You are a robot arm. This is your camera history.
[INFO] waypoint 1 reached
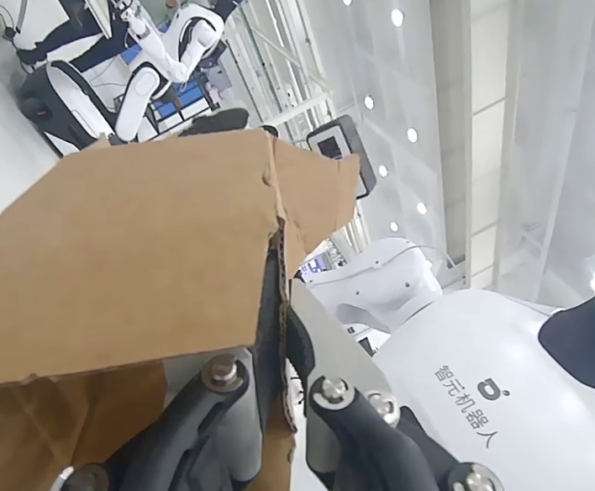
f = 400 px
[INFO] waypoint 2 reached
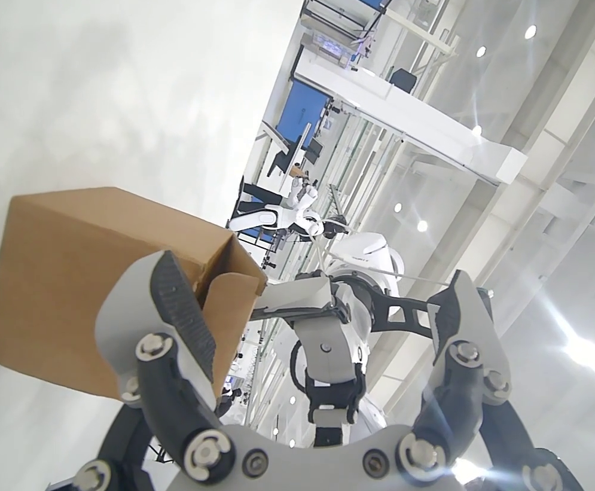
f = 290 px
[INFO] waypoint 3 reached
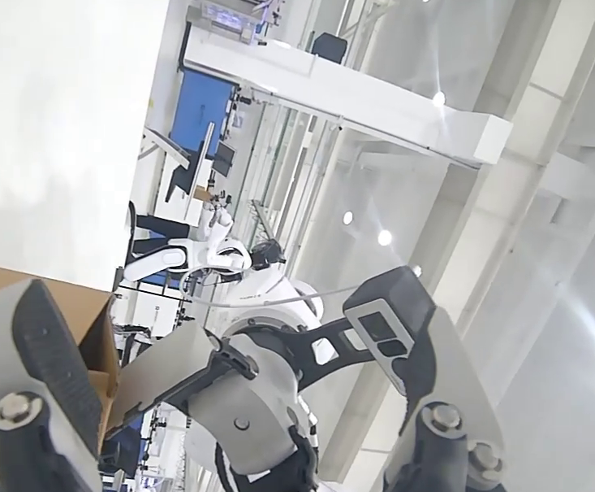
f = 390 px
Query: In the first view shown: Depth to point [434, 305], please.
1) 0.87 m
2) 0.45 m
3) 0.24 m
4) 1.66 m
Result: 2
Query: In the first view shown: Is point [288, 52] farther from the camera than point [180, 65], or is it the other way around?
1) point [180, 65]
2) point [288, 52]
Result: 2
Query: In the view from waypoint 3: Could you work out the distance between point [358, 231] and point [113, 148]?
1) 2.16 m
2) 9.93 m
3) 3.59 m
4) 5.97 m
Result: 4
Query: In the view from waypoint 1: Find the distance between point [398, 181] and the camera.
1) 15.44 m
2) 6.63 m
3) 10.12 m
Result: 2
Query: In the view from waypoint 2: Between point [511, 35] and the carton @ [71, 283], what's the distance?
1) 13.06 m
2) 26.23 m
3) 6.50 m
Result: 3
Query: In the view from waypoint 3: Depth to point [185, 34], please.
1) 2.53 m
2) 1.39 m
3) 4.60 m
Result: 3
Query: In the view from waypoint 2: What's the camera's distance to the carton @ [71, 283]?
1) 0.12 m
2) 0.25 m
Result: 1
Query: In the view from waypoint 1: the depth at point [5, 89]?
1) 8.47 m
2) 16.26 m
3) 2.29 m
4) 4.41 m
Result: 3
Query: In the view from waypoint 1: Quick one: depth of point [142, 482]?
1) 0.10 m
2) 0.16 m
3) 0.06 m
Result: 3
